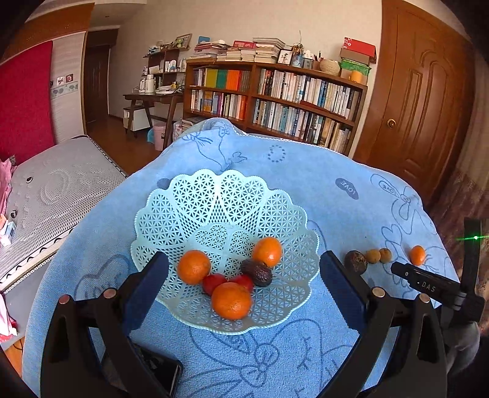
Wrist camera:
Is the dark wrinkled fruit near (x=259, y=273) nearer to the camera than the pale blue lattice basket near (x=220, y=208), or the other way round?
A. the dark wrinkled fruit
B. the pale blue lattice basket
A.
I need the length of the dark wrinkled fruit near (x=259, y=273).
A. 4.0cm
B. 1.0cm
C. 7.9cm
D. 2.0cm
A.
